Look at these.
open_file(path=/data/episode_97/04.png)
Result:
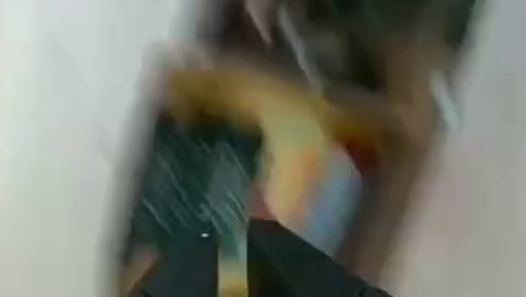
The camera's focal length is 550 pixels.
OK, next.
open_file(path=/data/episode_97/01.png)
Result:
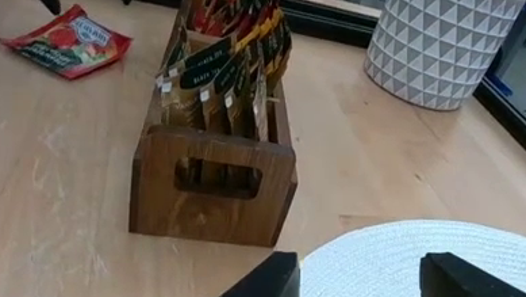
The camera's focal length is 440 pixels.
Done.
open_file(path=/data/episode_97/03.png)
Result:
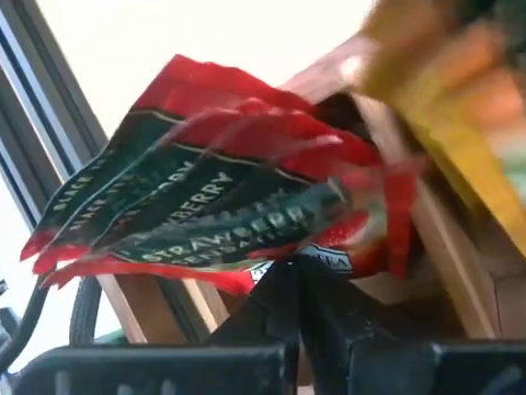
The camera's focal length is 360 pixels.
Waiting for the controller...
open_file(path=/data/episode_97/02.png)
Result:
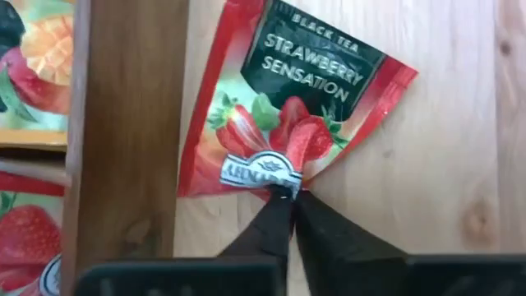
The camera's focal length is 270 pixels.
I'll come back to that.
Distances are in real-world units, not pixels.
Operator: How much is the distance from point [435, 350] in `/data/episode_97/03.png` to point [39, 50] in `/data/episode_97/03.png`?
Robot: I get 19.3 centimetres.
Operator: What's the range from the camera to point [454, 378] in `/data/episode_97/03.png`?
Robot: The camera is 3.5 centimetres from point [454, 378] in `/data/episode_97/03.png`.
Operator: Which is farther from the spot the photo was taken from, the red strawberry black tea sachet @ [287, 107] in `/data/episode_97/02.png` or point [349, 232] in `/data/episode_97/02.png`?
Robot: The red strawberry black tea sachet @ [287, 107] in `/data/episode_97/02.png` is deeper.
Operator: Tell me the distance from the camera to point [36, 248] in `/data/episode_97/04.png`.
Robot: Close to 21.8 centimetres.
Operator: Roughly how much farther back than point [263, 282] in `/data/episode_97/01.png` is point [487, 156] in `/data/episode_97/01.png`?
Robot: Point [487, 156] in `/data/episode_97/01.png` sits 31.8 centimetres further back.
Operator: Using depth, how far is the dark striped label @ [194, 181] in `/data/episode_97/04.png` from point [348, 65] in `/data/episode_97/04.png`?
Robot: Roughly 6.9 centimetres.
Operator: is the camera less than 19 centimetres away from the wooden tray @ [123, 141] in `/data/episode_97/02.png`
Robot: yes
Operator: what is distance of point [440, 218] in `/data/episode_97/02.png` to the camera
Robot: Maybe 8.0 centimetres.
